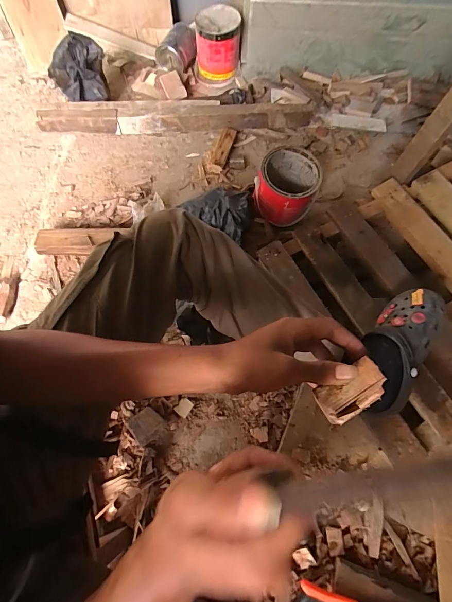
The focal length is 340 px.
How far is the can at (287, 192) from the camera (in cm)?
89.1
